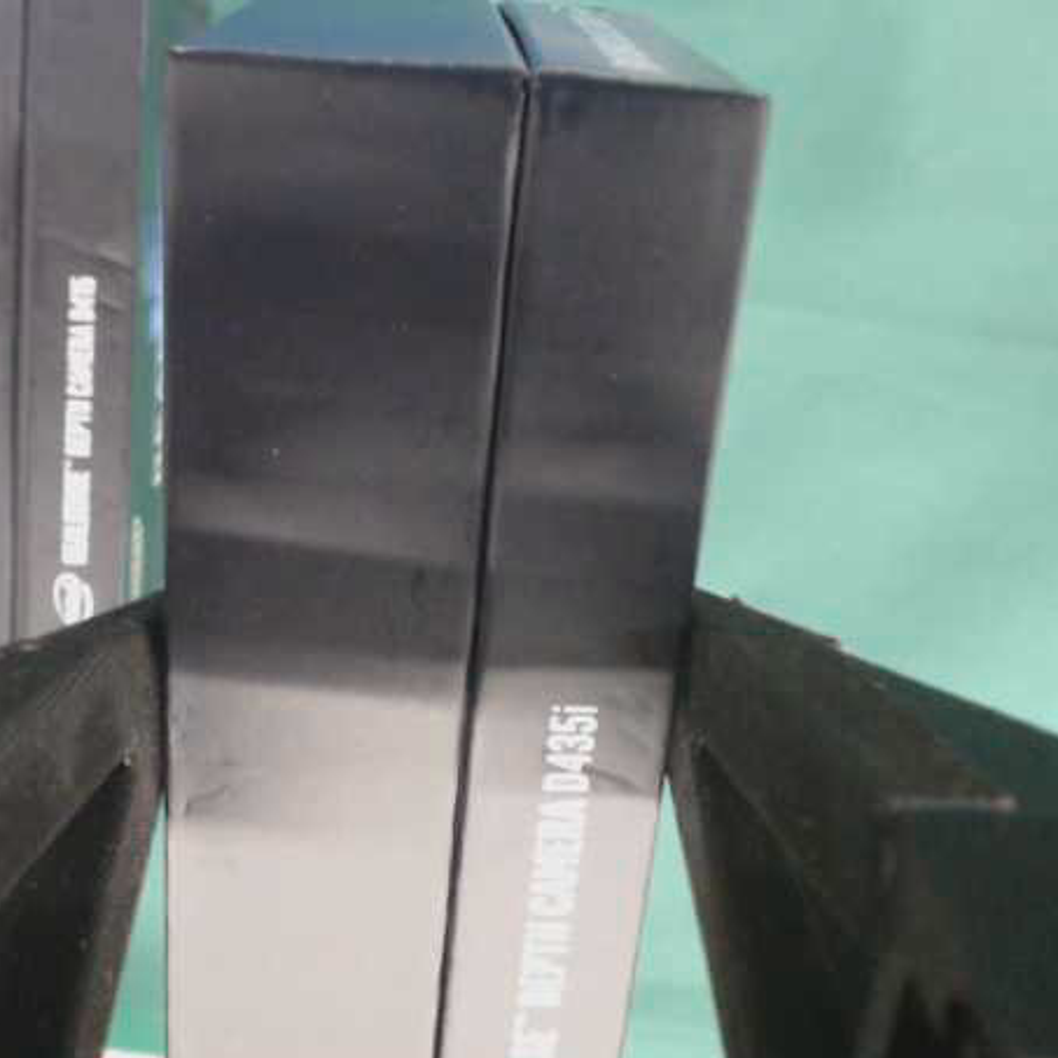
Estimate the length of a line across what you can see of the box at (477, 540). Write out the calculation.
True size ~ 4.9 cm
Edges: (169, 540), (699, 540)
Size in the image = 699 - 169 = 530 px
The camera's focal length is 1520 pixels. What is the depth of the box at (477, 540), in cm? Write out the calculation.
Depth = focal length * true size / size in the image = 1520 * 4.9 / 530 = 14.1 cm
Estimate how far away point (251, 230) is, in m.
0.127
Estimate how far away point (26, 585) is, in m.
0.316
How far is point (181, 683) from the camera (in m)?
0.147
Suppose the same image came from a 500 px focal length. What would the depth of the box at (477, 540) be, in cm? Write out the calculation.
Depth = focal length * true size / size in the image = 500 * 4.9 / 530 = 4.6 cm
